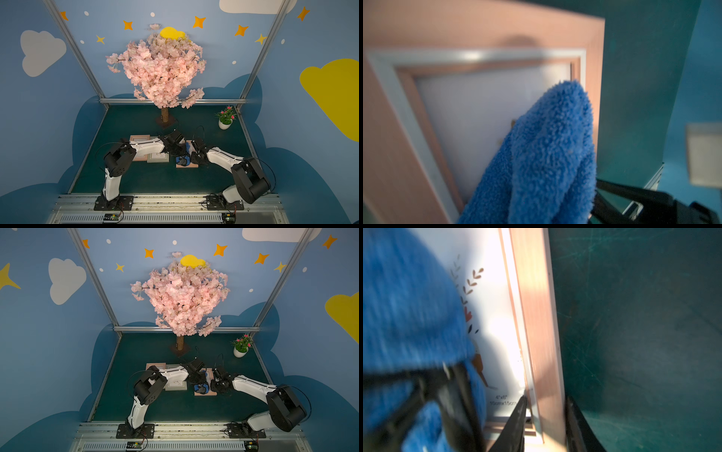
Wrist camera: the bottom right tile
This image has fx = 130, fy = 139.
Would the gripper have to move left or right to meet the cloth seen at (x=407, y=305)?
Left

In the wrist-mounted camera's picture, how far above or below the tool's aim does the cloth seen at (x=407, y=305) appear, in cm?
Up by 7.6 cm

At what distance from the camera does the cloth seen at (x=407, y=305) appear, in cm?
About 5.1 cm

